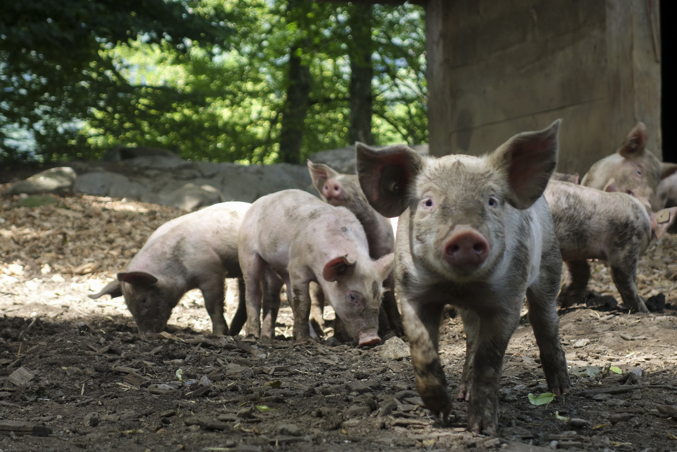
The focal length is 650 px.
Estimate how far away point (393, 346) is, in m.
5.152
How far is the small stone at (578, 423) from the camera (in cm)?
326.6
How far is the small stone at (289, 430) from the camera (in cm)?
299.6
